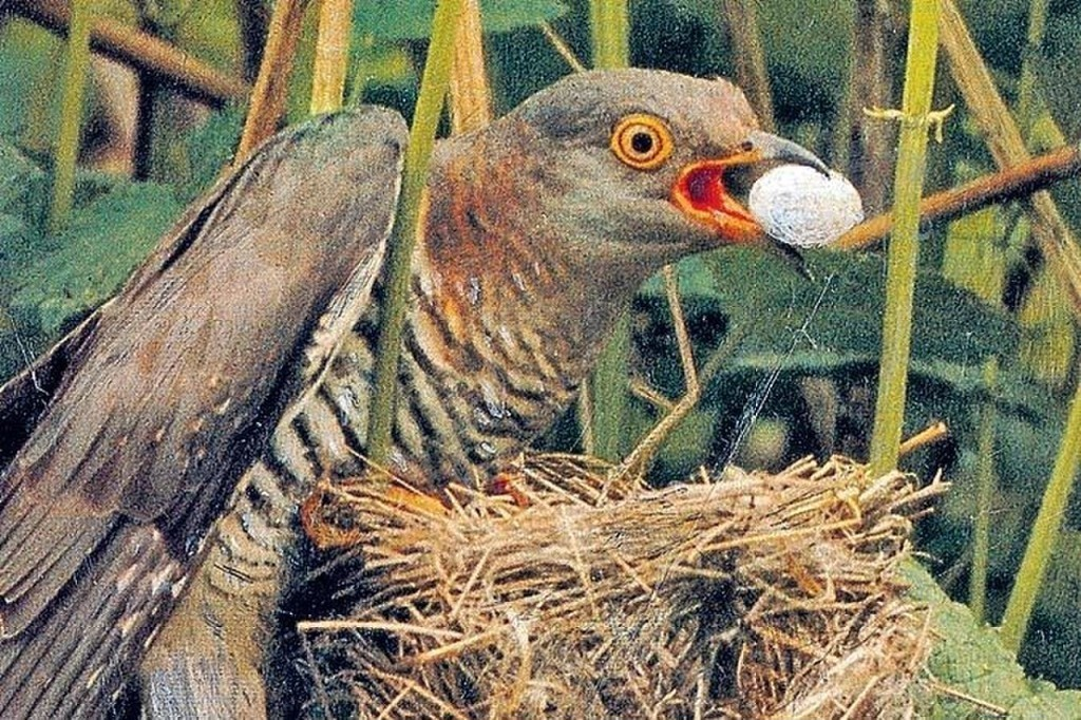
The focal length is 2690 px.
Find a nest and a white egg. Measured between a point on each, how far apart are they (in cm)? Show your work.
Nest: at (629, 598), depth ≈ 41.1 cm
White egg: at (804, 206), depth ≈ 43.0 cm
Difference in the image plane ≈ 6.7 cm
Depth difference = 43.0 - 41.1 = 1.9 cm
Total distance = √(difference in the image plane² + depth difference²) = √(6.7² + 1.9²) = 7.0 cm
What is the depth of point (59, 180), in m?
0.450
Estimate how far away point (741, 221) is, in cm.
42.9
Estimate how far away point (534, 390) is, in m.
0.444
